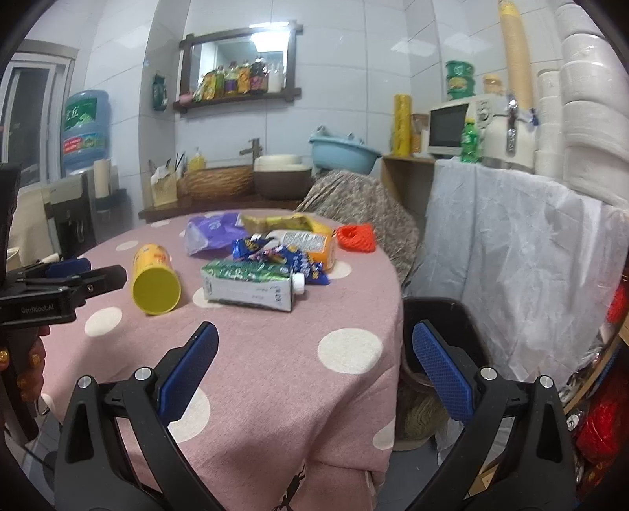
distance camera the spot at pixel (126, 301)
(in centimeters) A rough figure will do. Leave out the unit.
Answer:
29
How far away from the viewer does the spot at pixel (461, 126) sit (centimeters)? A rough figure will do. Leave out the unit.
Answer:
71
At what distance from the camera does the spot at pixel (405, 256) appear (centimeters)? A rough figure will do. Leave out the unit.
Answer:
110
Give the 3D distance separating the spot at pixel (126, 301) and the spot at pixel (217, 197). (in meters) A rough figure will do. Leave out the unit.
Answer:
0.79
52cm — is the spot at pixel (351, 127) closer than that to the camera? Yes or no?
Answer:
No.
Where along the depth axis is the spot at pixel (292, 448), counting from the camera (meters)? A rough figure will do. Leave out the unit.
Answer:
0.15
